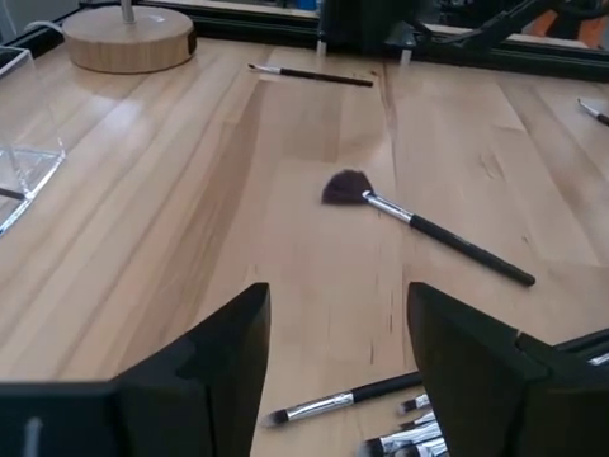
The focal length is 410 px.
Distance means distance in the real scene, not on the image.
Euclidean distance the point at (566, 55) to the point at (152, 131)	0.524 m
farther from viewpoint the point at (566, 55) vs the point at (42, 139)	the point at (566, 55)
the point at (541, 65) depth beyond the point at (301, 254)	0.267 m
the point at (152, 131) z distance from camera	0.347 m
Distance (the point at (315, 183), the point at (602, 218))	0.215 m
